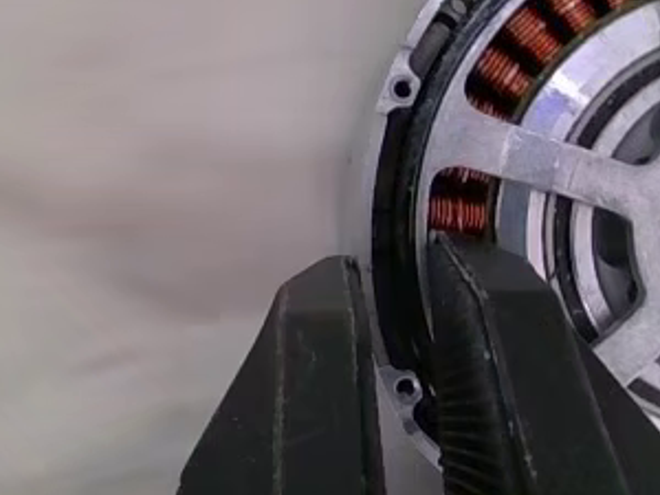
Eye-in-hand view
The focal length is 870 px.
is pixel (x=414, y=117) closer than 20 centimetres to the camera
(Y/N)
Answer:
Y
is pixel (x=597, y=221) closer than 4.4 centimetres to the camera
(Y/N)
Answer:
N
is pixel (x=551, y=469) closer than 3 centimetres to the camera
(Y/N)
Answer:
N
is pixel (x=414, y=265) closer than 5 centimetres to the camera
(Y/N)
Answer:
N
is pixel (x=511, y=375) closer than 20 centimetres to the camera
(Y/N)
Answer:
Y
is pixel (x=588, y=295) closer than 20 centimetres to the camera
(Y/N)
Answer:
Y
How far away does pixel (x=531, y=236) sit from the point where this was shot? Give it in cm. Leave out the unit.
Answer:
10.8
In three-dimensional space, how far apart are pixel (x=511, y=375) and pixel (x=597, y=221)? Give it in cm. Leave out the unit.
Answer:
4.6
